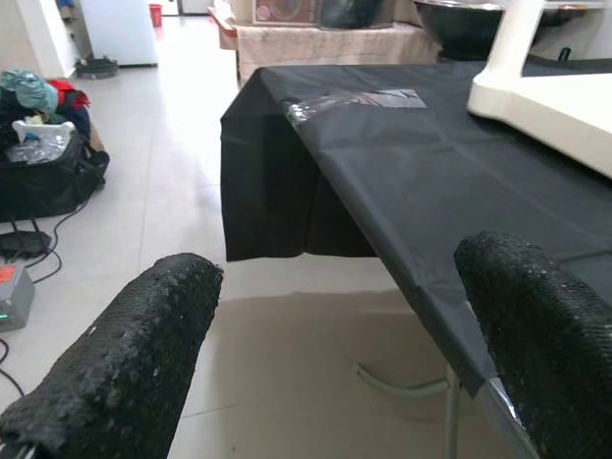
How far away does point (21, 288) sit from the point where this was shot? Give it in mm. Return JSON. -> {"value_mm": 1191}
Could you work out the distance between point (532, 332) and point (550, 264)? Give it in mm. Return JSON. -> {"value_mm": 15}
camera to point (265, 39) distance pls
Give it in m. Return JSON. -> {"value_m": 1.125}
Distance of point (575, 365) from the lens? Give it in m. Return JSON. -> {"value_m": 0.063}
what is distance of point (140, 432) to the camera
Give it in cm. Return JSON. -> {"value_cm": 6.5}
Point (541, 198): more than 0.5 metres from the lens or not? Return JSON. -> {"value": false}
